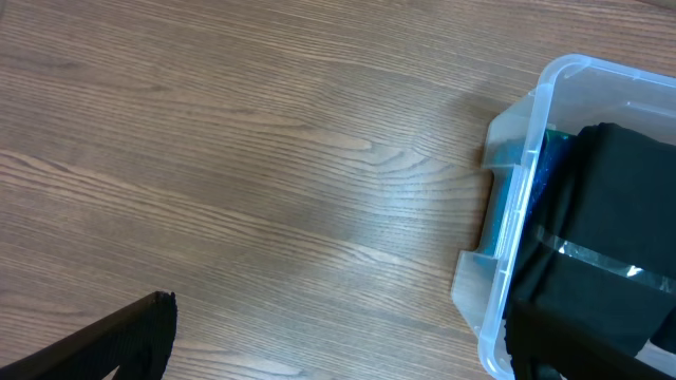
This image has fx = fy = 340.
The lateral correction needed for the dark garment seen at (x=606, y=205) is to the right.
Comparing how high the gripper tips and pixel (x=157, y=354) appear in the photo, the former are higher.
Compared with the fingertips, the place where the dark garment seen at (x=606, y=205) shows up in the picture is higher.
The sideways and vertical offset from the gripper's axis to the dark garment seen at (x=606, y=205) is 10.0 inches to the right and 3.2 inches down.
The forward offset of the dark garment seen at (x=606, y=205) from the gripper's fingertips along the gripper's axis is 8.5 inches.
